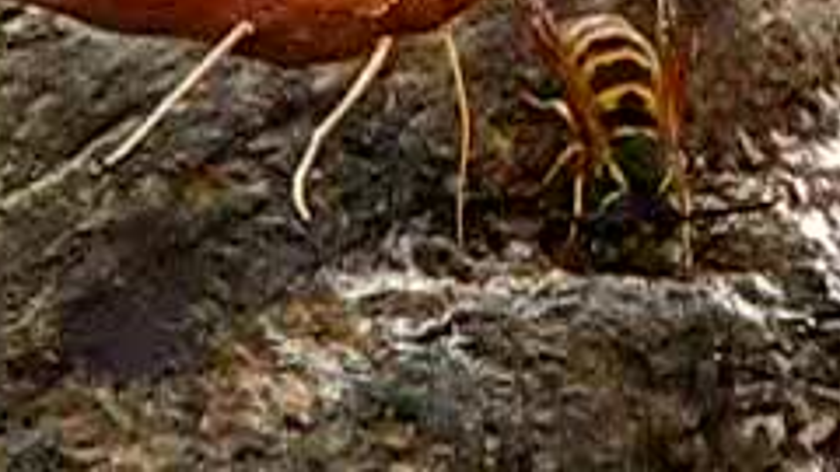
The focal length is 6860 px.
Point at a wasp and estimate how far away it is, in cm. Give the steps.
Position in the image: (621, 117)
Endpoints: (600, 15), (687, 263)
Span in pixels = √((687 - 600)² + (263 - 15)²) = 263 px
Actual span ≈ 1.2 cm
Depth = focal length × actual span / span in pixels = 6860 × 1.2 / 263 = 31.3 cm
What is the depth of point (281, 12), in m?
0.306
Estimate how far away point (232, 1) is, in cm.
30.4
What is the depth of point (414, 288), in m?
0.307
